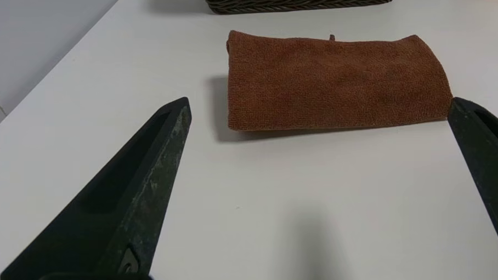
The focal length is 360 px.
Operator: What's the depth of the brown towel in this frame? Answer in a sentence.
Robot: As far as I can tell, the brown towel is 25.6 centimetres from the camera.
